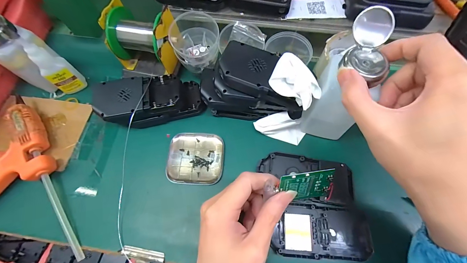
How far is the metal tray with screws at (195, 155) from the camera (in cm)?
28.1
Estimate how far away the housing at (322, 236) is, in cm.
24.3
